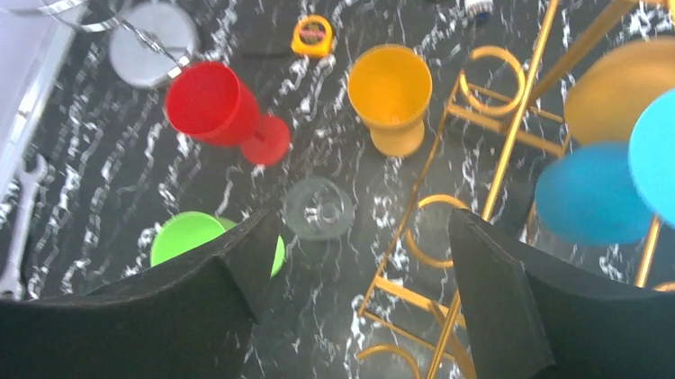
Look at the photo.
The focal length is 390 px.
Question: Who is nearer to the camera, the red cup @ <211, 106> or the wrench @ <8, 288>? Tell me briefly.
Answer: The red cup is the nearer one.

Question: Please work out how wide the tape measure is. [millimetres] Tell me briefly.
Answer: Something like 56mm.

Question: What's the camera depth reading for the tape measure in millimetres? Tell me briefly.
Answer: That's 563mm.

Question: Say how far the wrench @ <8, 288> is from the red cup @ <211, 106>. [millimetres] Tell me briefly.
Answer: It's about 432mm.

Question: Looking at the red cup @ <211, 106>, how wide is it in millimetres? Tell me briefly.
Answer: I'd say 72mm.

